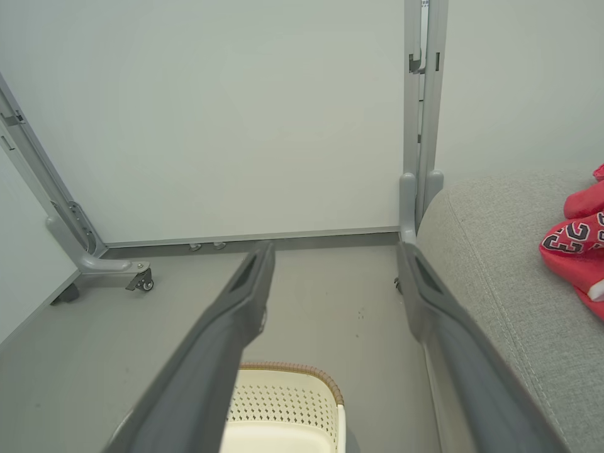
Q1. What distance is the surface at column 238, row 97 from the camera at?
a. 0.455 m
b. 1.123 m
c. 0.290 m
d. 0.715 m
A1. d

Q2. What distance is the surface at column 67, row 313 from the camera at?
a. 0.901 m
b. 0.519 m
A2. a

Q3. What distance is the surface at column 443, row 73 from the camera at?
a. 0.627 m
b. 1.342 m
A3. a

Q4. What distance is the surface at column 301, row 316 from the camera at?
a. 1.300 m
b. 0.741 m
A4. b

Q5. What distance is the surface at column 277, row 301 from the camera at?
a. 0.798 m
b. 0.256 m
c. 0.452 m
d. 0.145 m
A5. a

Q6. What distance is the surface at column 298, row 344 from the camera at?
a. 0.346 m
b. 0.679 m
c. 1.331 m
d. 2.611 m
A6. b

